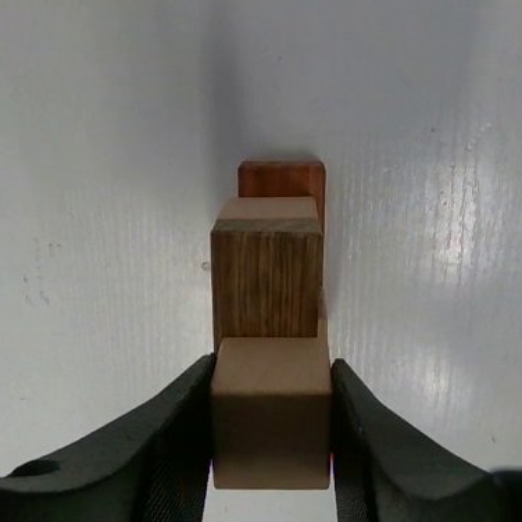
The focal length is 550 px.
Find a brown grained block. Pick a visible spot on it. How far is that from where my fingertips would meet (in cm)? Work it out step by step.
Where the fingertips would meet: pixel (272, 366), depth ≈ 14.9 cm
Brown grained block: pixel (260, 179), depth ≈ 18.2 cm
Forward = object depth - fingertip depth = 18.2 - 14.9 = 3.3 cm
Right of the fingertips ≈ -0.5 cm
Down from the fingertips ≈ -5.9 cm
Distance = √(forward² + right² + down²) = √(3.3² + (-0.5)² + (-5.9)²) = 6.8 cm
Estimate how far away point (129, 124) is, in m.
0.19
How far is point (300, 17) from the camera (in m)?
0.18
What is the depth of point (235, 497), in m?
0.25
